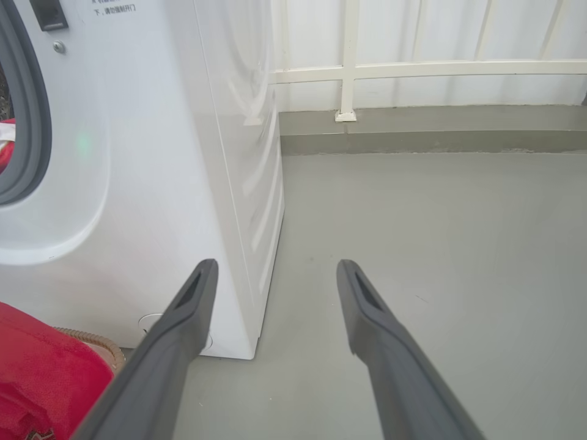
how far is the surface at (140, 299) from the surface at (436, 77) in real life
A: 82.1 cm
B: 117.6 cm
B
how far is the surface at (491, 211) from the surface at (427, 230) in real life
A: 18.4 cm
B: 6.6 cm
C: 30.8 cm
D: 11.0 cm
A
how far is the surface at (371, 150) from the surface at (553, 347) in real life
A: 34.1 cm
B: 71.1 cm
B
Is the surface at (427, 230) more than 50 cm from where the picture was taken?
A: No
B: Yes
B
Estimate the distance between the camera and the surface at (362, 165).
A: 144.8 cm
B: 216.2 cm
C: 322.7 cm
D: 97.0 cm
D
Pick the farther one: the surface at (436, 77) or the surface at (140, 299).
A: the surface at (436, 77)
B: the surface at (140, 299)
A
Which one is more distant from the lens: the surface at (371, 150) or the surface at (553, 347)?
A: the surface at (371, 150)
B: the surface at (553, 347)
A
